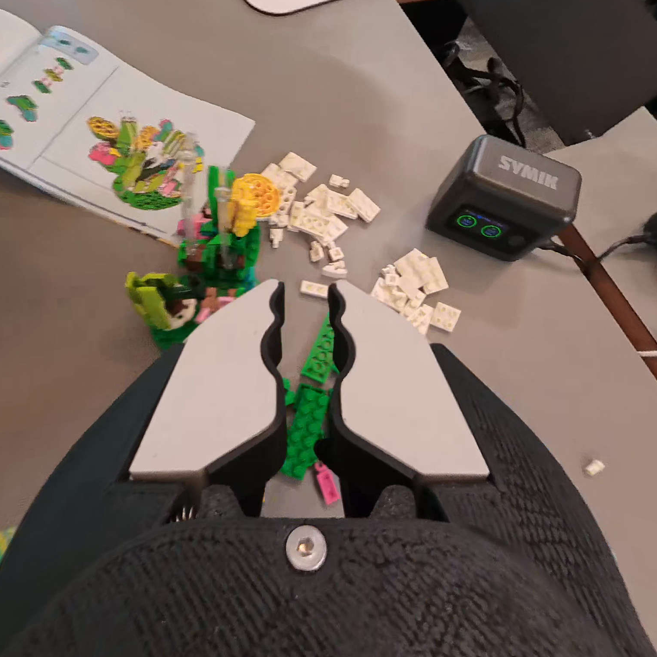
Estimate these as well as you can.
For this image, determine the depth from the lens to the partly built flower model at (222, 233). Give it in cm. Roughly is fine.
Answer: 20
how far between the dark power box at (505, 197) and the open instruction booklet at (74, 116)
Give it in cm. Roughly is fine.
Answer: 30
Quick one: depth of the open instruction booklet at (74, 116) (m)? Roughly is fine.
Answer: 0.24
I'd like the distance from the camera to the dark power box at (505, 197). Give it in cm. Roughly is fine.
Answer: 21
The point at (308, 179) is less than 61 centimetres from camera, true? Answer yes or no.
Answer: Yes
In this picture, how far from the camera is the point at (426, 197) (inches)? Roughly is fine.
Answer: 11
